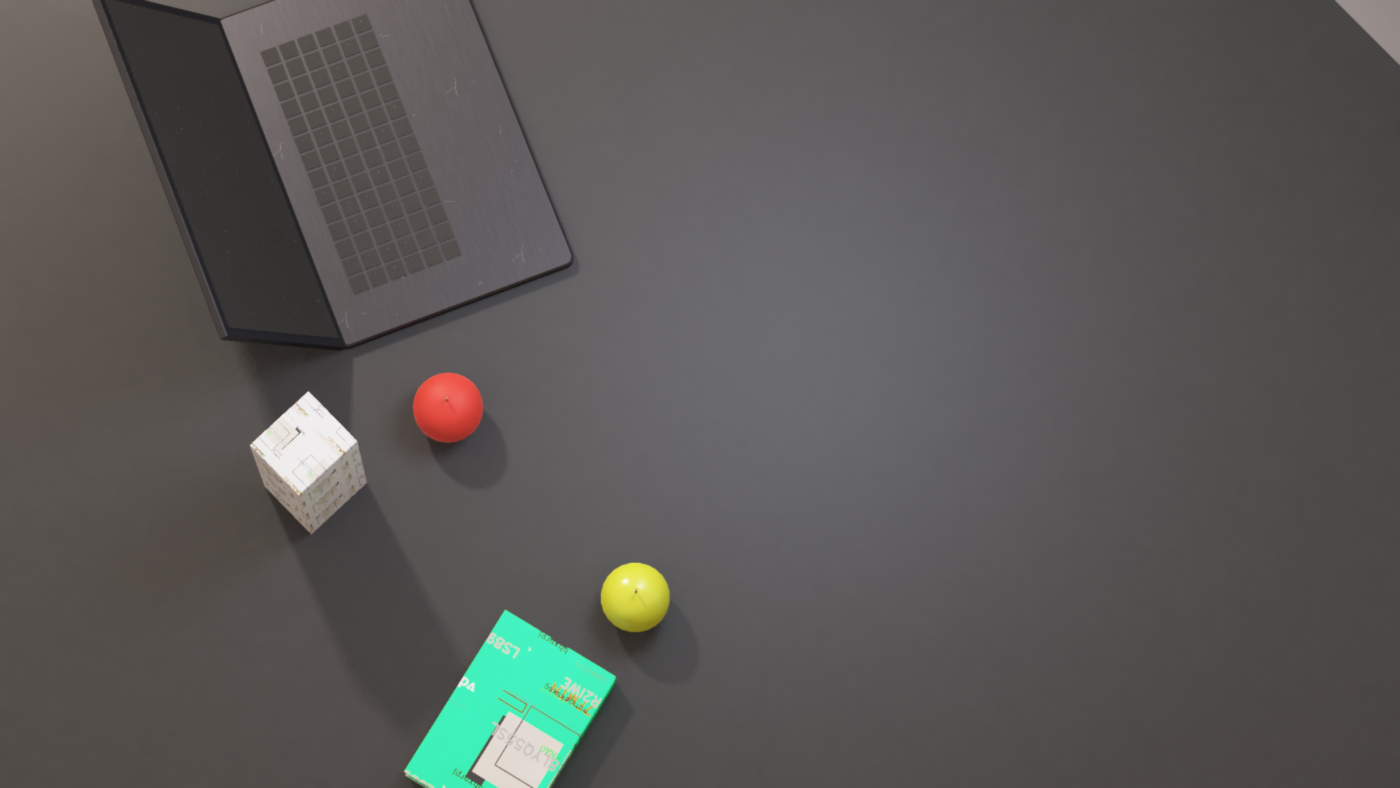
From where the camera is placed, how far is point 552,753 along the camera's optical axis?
348.5cm

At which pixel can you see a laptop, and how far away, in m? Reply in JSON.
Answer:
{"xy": [336, 162], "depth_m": 3.626}

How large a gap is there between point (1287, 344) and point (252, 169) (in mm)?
1020

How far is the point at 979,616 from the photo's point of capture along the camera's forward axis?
355.9cm

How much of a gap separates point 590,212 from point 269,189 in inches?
12.32

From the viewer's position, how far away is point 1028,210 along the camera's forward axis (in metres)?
3.655

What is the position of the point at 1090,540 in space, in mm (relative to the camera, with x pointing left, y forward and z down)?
(-376, 3580, 141)

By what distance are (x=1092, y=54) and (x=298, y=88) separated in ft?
2.579

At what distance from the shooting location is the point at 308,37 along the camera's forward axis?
365.3 centimetres

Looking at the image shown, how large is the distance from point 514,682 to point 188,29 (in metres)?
0.705

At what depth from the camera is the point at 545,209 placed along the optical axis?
11.888ft

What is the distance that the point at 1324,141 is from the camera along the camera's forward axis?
368.3 cm

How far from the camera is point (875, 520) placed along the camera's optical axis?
3577mm

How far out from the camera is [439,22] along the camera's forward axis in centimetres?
366.3

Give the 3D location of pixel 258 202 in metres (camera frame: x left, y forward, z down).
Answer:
(0.422, 3.554, -0.183)
